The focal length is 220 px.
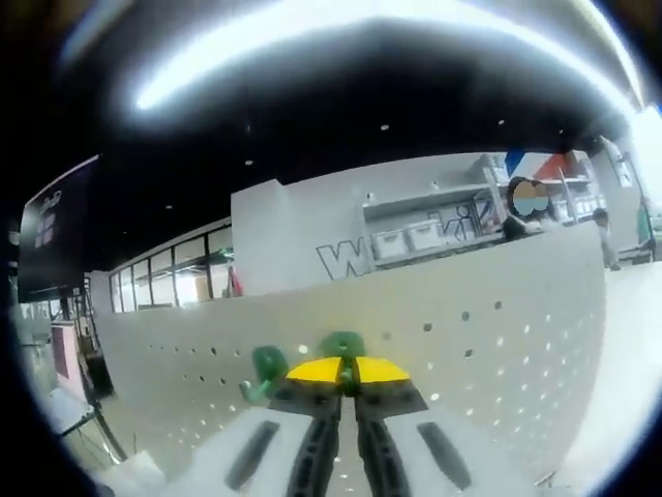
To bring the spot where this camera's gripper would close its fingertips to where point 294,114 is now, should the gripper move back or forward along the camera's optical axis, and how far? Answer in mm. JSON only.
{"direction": "forward", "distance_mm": 1673}

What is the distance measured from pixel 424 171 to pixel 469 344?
9.824 feet

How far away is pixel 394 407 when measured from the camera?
6.6cm

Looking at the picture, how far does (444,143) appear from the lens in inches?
98.71

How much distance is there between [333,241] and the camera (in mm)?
2711

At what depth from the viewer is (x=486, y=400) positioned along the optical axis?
10.6cm

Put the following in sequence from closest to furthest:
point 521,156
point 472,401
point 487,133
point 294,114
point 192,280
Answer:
point 472,401, point 294,114, point 487,133, point 521,156, point 192,280

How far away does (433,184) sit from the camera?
2123mm

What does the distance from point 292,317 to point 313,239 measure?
2.646 m

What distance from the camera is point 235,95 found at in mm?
1382

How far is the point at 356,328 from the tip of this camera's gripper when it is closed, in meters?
0.014

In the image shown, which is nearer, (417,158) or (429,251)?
(429,251)

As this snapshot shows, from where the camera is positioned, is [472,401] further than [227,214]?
No

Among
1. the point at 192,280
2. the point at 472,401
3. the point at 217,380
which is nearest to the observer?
the point at 472,401

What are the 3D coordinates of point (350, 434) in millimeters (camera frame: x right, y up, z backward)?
(4, -121, -110)

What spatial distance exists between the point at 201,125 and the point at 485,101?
3.160 meters

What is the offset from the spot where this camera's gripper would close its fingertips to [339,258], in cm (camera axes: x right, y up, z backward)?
(-6.9, 0.6, -254.9)

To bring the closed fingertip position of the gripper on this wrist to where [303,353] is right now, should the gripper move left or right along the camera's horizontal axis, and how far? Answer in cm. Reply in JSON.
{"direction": "left", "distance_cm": 3.7}

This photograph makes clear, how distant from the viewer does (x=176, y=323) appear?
138 mm

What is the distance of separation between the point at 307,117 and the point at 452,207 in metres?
2.055

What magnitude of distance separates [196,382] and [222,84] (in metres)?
2.094

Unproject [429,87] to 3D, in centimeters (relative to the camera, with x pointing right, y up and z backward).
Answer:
(85.9, 168.3, -161.2)

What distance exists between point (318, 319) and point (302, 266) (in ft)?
8.661

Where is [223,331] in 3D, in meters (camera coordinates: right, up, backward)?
(-0.086, -0.055, -0.132)

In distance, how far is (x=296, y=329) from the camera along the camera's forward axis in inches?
4.99

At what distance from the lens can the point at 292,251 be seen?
2.683 meters

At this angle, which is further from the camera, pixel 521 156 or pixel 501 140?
pixel 521 156
